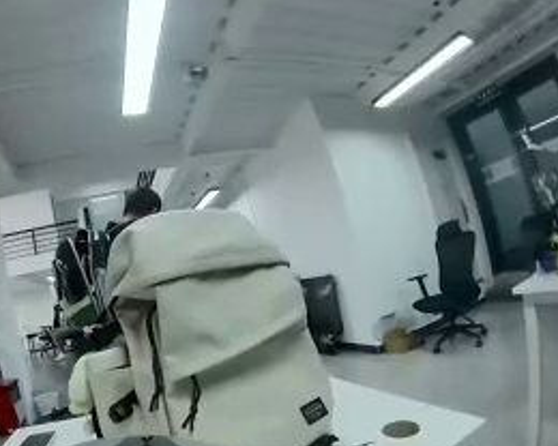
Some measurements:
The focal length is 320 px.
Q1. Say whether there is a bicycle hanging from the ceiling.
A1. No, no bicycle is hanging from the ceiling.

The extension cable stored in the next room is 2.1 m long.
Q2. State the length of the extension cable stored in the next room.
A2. 2.1 m

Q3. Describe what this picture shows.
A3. A large pale bag stands on a white table in an office-like room, with a person behind it and a black chair off to the right.

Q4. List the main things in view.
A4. Backpack, white table, person, office chair, ceiling lights, glass door

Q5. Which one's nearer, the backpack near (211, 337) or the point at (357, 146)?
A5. backpack near (211, 337)

